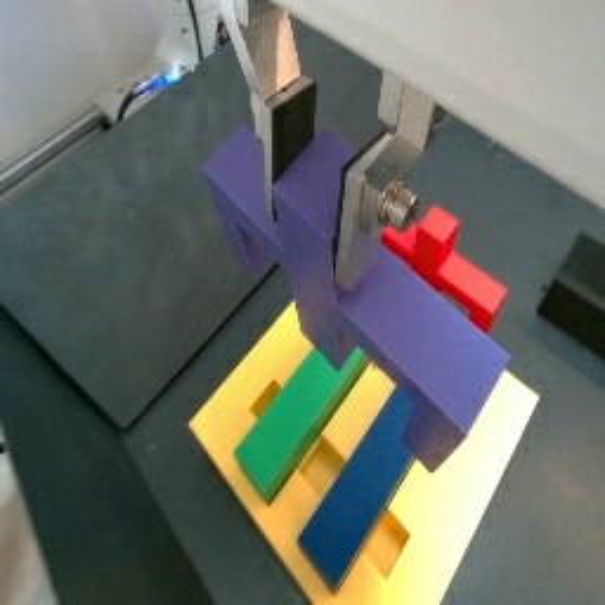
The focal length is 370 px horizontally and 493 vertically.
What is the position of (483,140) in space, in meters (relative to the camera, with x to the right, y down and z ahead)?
(0.294, -0.194, 0.575)

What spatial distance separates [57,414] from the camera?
0.338 m

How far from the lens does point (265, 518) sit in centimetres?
30.8

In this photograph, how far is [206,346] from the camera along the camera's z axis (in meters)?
0.456

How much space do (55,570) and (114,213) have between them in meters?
0.268

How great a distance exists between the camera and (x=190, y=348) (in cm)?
44.0

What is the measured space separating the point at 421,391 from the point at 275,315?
330 mm

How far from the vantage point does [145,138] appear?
41.4 cm

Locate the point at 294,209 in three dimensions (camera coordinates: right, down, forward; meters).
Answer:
(0.000, -0.027, 0.141)

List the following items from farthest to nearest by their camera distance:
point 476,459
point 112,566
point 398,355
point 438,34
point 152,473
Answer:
1. point 152,473
2. point 476,459
3. point 112,566
4. point 398,355
5. point 438,34

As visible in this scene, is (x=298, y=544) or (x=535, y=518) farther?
(x=535, y=518)

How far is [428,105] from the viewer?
0.314ft

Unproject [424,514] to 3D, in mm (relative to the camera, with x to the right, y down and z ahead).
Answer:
(104, 127, 298)

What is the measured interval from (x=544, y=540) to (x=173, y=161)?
47.2 centimetres

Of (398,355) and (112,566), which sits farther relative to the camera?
(112,566)

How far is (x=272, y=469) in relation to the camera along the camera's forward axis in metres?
0.300

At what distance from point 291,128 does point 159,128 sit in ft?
1.099

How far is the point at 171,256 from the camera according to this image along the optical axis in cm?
42.9

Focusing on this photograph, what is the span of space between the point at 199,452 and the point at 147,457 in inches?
2.26

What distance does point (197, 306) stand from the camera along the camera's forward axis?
1.455 ft

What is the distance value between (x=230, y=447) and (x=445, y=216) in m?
0.273

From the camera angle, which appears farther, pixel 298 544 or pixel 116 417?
pixel 116 417

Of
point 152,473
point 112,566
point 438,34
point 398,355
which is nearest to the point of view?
point 438,34
